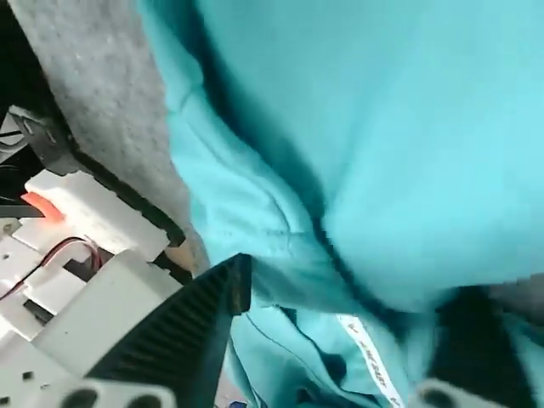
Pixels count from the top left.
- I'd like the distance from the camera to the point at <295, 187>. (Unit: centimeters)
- Approximately 11.3 centimeters
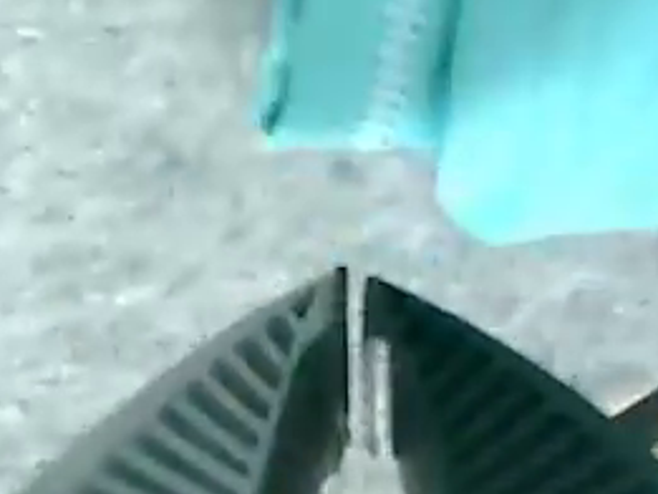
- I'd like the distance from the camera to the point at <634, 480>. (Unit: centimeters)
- Approximately 9.6 centimeters
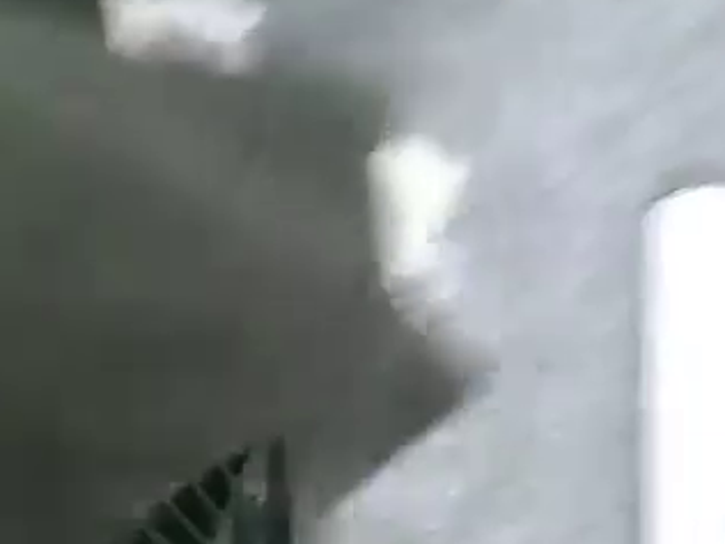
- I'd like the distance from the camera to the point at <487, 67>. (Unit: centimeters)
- Approximately 20.8 centimeters
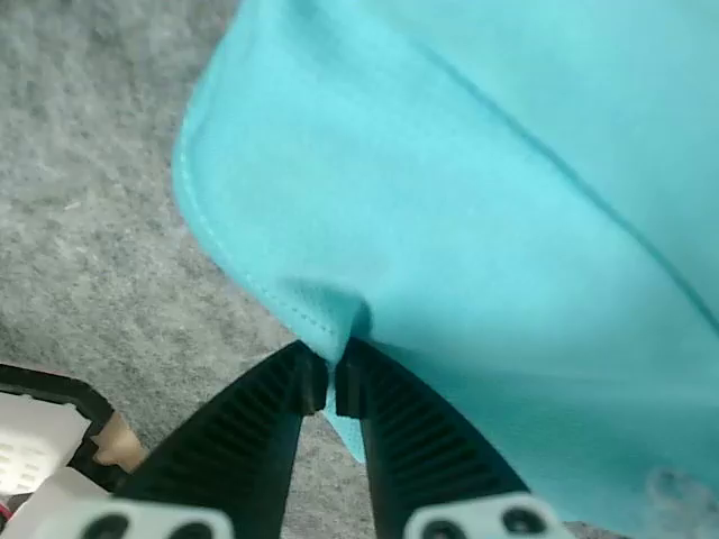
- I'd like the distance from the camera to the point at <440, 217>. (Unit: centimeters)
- Approximately 10.0 centimeters
